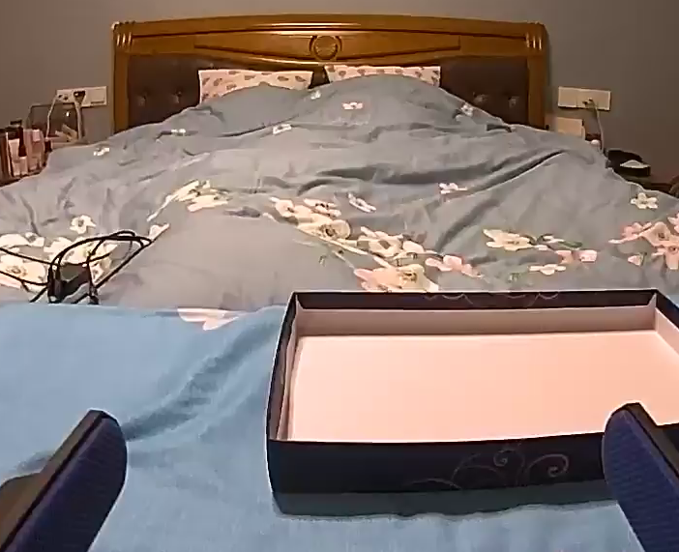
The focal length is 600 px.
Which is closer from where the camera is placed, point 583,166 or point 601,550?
point 601,550

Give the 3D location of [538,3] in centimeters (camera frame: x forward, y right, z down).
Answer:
(224.4, 84.1, -115.4)

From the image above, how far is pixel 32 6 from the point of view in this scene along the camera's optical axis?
225.7cm

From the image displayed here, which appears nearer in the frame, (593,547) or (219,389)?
(593,547)

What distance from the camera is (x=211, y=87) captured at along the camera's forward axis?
222.6cm

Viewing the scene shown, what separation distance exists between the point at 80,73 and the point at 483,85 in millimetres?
1751

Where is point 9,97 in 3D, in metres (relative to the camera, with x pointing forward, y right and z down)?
(2.409, -1.567, -0.819)

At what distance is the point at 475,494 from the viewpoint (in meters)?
0.278

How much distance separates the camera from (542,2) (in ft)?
7.361

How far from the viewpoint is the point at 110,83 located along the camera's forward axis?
2.387m

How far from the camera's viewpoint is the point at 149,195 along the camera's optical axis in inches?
44.49

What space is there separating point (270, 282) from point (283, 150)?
684 mm

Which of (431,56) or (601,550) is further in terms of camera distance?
(431,56)

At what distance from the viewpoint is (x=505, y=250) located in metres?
0.962

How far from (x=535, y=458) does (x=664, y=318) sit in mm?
229

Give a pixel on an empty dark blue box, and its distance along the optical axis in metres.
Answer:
(511,458), 0.275 metres

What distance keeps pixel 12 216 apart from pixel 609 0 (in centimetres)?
243.2

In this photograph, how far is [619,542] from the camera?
23.7 cm
